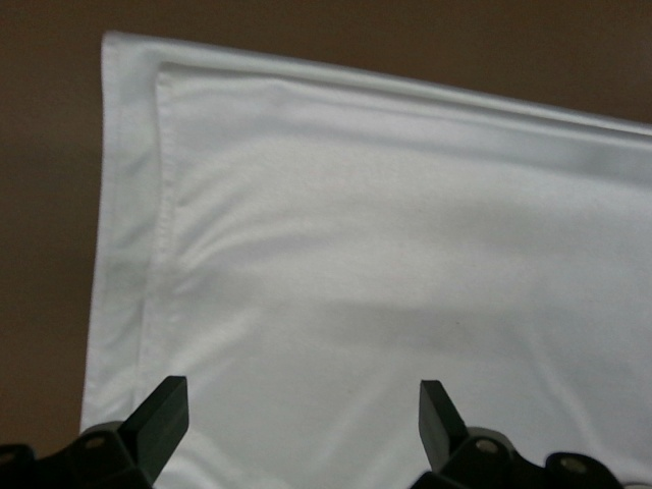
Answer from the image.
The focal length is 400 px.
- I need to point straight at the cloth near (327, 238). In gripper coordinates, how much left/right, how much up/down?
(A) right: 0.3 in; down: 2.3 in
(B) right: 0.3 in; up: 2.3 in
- B
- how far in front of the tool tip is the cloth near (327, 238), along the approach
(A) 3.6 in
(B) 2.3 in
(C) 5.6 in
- C
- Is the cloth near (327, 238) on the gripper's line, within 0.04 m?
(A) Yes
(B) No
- B
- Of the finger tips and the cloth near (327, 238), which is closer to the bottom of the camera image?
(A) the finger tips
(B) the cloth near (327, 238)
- A
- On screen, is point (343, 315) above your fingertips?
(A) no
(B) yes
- B
